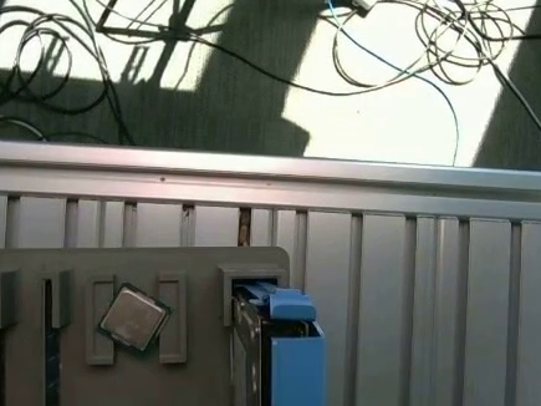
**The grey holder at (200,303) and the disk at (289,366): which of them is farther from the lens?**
The grey holder.

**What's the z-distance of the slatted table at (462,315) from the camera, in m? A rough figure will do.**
0.36 m.

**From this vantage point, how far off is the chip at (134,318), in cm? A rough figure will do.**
32 cm.

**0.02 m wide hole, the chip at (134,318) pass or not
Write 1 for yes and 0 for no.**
0

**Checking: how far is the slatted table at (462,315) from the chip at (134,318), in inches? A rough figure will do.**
9 in.

